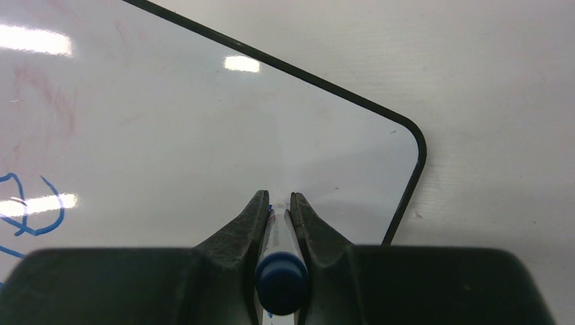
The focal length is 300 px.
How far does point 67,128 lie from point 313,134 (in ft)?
0.47

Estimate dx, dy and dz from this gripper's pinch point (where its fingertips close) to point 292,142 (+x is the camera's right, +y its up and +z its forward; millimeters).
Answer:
(7, 30, 23)

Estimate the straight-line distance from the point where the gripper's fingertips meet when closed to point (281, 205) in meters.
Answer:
0.02

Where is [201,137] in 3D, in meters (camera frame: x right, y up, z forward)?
(-0.049, 0.014, 0.171)

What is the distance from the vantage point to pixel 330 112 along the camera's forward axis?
0.17 m

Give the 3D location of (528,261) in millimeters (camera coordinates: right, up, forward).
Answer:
(145, -59, 173)

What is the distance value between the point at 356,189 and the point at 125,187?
13.6 cm

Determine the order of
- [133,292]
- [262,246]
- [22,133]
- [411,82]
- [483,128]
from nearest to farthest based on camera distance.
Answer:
1. [133,292]
2. [262,246]
3. [22,133]
4. [483,128]
5. [411,82]

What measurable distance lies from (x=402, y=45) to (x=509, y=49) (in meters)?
0.07

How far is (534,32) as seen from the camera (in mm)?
188

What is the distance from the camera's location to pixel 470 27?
0.674ft

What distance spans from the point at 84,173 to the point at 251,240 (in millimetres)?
138

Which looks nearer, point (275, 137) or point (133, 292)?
point (133, 292)

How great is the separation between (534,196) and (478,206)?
30 mm

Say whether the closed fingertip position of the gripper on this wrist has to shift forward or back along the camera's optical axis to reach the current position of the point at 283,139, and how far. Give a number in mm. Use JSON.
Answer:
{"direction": "forward", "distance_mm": 23}

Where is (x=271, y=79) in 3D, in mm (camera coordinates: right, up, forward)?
(-8, 48, 170)

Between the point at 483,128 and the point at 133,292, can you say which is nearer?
the point at 133,292

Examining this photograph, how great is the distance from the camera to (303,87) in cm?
17.0

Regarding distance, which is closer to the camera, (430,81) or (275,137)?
(275,137)

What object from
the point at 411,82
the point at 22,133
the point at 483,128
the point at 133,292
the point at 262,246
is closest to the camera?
the point at 133,292

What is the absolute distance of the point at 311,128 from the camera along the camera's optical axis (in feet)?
0.57

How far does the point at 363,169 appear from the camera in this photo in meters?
0.18

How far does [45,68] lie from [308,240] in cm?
17.9

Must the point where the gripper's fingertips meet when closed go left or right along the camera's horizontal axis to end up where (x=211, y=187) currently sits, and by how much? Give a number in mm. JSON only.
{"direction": "left", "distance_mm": 41}

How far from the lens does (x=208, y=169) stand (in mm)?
172

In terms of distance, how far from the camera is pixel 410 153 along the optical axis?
17.6 centimetres

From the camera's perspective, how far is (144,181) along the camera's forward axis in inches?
6.73
